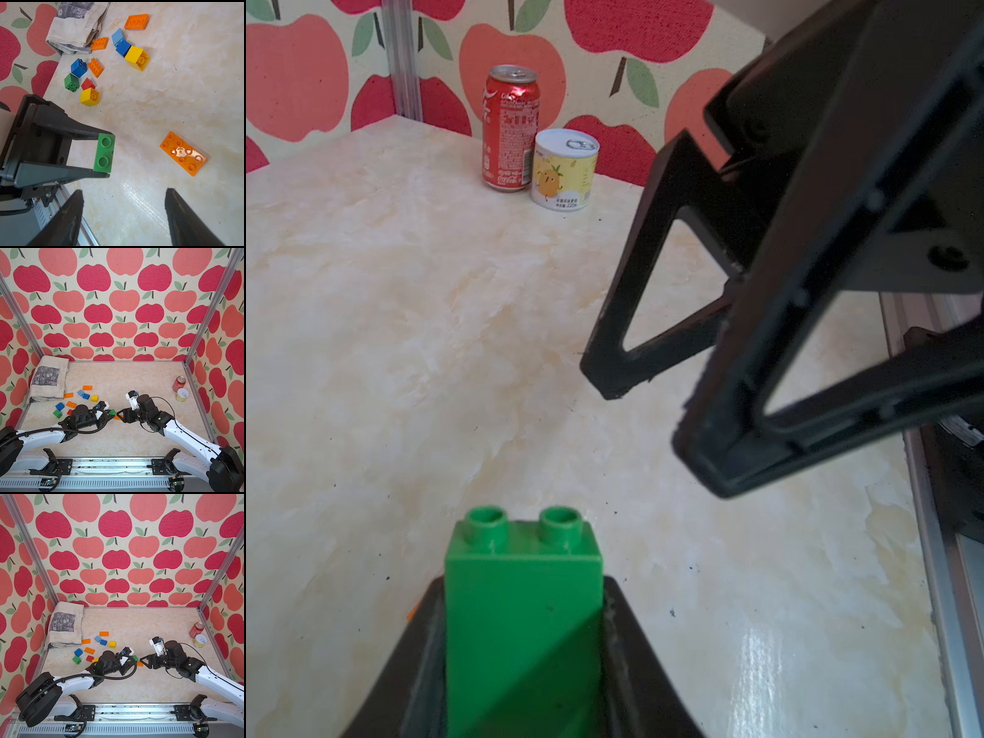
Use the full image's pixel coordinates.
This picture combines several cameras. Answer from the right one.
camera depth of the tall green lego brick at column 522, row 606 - 7.6 cm
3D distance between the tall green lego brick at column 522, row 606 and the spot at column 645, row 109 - 63.7 cm
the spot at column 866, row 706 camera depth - 22.7 cm
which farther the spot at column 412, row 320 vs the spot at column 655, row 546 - the spot at column 412, row 320
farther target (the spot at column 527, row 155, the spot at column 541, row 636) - the spot at column 527, row 155
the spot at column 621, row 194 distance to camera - 55.2 cm
